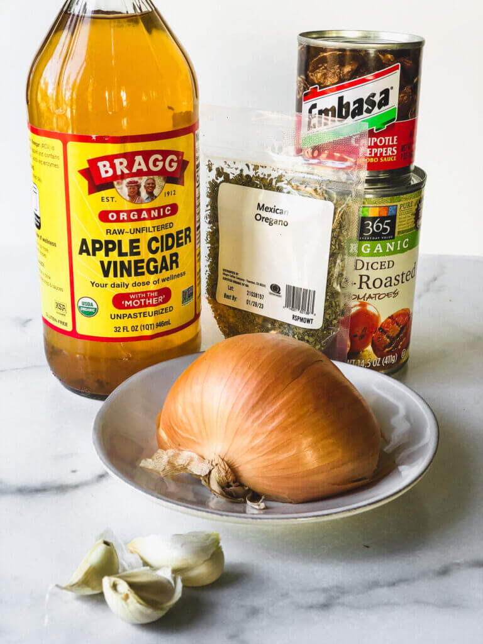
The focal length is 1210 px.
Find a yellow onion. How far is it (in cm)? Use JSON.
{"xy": [266, 422], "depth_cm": 54.9}
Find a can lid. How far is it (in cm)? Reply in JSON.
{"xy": [360, 39], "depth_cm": 66.1}
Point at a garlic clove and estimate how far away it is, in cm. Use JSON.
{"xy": [183, 555], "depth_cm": 51.8}
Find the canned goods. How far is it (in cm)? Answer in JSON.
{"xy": [385, 273], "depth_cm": 65.8}
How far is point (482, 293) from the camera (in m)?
0.835
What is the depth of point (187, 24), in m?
0.829
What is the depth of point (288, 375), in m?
0.559
